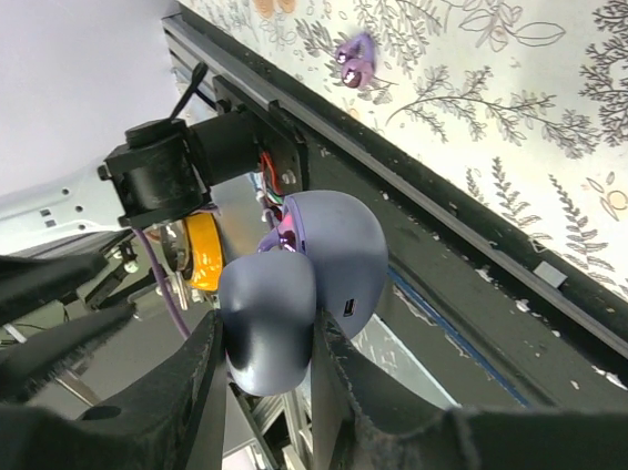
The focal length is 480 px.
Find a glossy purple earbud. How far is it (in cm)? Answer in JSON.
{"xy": [356, 50], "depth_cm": 28.3}
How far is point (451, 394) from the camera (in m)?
0.335
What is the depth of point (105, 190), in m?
0.420
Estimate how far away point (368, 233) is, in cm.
13.5
